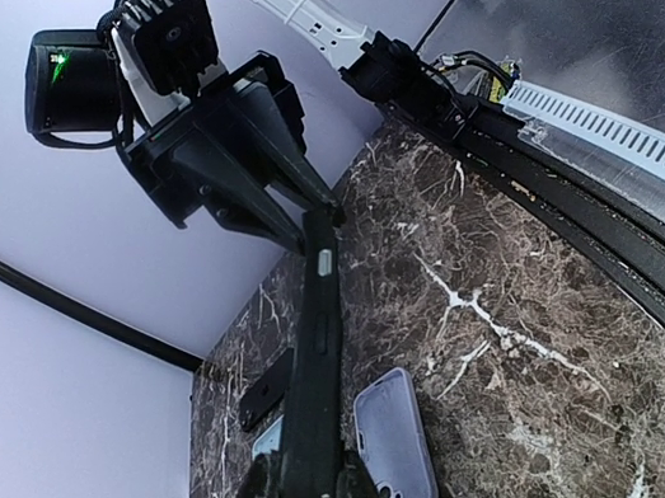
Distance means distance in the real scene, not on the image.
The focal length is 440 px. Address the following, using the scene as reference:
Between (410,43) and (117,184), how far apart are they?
2.064 ft

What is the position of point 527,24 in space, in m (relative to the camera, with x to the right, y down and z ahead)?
(0.271, -0.301, 0.502)

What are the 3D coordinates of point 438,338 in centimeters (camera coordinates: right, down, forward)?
(10.4, 8.8, 41.4)

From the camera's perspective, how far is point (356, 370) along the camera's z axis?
0.490 m

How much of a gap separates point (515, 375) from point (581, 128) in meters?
0.239

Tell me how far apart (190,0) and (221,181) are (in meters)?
0.082

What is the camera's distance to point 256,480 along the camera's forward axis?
7.4 centimetres

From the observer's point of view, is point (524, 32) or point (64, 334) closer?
point (524, 32)

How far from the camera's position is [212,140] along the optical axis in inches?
7.79

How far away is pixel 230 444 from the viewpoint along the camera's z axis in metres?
0.644

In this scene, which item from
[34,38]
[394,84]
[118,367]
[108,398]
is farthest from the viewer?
[118,367]

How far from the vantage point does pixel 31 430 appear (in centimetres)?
58.8

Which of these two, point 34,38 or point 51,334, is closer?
point 34,38

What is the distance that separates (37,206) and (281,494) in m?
0.912

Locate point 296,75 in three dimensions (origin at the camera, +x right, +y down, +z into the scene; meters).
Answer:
(-0.061, -0.312, 0.741)

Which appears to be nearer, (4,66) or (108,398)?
(4,66)

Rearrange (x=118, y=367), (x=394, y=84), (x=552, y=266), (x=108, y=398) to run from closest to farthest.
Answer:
(x=552, y=266) → (x=394, y=84) → (x=108, y=398) → (x=118, y=367)

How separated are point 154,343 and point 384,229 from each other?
26.14 inches

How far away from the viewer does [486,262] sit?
16.03 inches

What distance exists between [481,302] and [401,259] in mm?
149

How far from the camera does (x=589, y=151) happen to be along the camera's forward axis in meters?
0.349

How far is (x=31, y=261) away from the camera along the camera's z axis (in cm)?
80.5

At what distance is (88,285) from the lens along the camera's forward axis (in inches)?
34.00
